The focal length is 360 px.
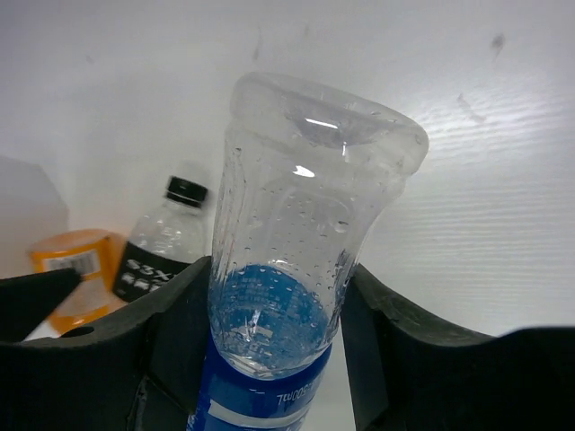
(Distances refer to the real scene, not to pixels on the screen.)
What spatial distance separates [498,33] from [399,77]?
0.237 feet

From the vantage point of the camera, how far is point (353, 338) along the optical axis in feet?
0.37

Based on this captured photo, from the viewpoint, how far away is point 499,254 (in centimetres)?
24.9

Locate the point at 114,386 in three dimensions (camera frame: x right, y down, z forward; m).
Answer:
(-0.032, 0.030, 0.063)

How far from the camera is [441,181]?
26.1cm

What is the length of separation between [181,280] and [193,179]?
0.23m

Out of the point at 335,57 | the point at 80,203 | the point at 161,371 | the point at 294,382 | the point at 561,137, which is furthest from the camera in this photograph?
the point at 80,203

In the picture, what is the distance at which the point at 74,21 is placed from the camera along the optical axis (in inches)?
14.76

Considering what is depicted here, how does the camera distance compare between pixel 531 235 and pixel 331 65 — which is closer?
pixel 531 235

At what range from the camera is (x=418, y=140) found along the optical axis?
26.5 cm

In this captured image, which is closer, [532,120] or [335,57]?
[532,120]

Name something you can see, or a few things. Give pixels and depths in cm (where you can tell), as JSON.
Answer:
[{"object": "blue-labelled bottle", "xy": [305, 224]}, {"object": "black-capped bottle", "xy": [162, 247], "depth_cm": 27.8}]

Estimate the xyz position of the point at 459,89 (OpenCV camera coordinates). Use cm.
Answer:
(12.5, -9.5, 25.9)

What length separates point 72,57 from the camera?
375 mm

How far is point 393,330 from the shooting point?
0.07 metres

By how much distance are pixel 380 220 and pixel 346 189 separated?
60 millimetres

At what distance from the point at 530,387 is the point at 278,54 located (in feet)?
1.02

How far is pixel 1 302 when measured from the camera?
0.695 feet
